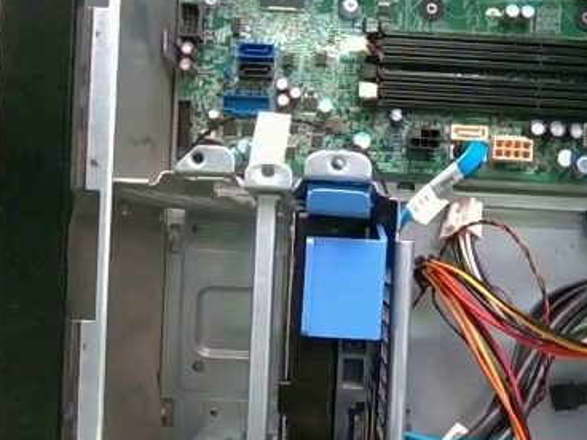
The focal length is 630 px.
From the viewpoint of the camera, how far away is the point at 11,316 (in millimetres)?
152

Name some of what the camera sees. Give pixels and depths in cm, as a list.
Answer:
- disk (342,287): 16.3 cm

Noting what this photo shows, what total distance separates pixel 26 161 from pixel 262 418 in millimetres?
88

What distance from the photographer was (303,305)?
163 millimetres

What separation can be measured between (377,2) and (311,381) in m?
0.208

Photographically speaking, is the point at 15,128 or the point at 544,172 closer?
the point at 15,128

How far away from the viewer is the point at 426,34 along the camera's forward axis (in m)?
0.302

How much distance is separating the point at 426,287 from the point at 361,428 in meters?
0.147

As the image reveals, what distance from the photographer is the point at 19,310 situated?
0.498 feet

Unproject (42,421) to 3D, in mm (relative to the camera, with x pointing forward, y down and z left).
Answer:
(151, 48, 60)

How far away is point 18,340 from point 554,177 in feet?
0.819

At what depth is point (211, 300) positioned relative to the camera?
32.3 centimetres

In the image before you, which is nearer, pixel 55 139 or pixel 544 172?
pixel 55 139

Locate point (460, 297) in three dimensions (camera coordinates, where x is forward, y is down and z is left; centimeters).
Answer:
(25.4, 3.2, -6.8)

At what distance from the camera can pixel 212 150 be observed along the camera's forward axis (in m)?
0.165

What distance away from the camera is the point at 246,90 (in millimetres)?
308

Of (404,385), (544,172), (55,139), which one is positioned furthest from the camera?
(544,172)

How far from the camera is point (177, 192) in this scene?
0.661ft
